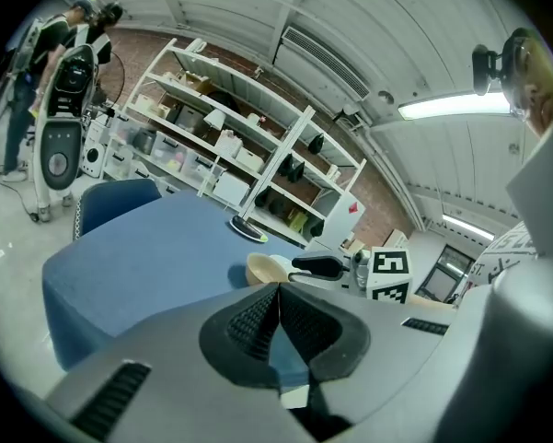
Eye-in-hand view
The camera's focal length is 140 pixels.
What's the z-distance of the point at x=259, y=192 from the camera in centimeters? Tell me briefly.
Somewhere near 148 centimetres.
does the point at x=163, y=143 sit closer to the lens than the point at x=204, y=278 does
no
Roughly how much farther back than the point at x=357, y=300 is the point at x=334, y=177 in centimeters? Tell me briefly.
Roughly 163 centimetres farther from the camera.
What's the range from the camera to the point at x=308, y=158 in centimeters? Tell me briefly.
208 centimetres from the camera.
From this vantage point, how far off is the point at x=353, y=233 in centimeters? Tell me briefly.
That's 271 centimetres.
Estimate, in the real 3D scene, the distance from the point at x=259, y=192 to the point at x=163, y=143. (Unit: centimeters) Tell me briefly.
It comes to 116 centimetres.
